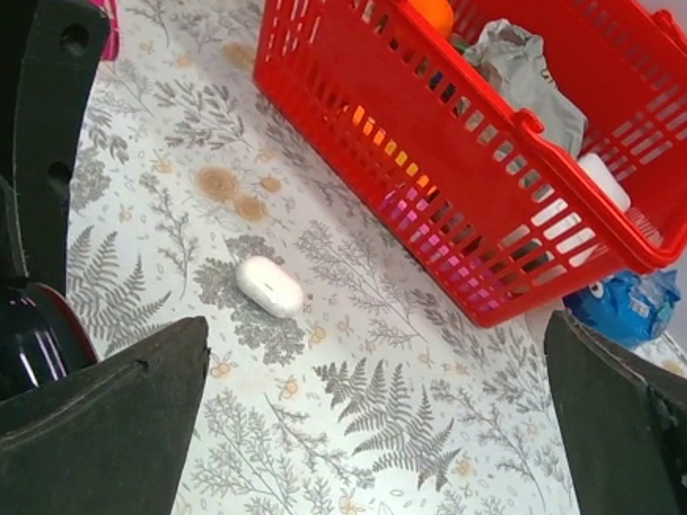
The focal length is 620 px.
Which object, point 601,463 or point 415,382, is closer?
point 601,463

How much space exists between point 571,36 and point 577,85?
5.6cm

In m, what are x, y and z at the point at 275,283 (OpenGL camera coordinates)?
(-0.060, -0.023, -0.557)

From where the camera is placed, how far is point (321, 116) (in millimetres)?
635

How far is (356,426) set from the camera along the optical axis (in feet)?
1.802

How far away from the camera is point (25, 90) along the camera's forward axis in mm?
136

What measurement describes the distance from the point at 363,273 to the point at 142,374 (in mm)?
517

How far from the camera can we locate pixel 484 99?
1.509 feet

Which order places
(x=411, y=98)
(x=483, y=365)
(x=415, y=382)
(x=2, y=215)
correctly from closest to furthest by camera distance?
(x=2, y=215) < (x=411, y=98) < (x=415, y=382) < (x=483, y=365)

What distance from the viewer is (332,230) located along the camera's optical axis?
2.099ft

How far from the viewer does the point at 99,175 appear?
22.50 inches

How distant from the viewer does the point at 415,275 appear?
2.138 feet

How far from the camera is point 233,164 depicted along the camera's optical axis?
0.632 m

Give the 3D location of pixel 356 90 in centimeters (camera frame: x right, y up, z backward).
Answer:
(1.2, 15.6, -57.2)

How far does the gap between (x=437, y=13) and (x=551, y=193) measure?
1.033 feet

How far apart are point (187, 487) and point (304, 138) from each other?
37.6 centimetres

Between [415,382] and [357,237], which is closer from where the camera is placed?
[415,382]

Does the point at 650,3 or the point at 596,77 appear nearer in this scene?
the point at 650,3

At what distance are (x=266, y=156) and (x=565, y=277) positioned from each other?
325 mm

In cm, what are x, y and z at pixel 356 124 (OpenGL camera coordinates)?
(1.3, 13.0, -60.4)

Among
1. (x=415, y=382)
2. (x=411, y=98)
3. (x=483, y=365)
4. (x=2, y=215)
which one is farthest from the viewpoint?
(x=483, y=365)

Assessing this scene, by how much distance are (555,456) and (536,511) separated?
0.204ft

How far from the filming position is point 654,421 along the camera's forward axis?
8.9 cm
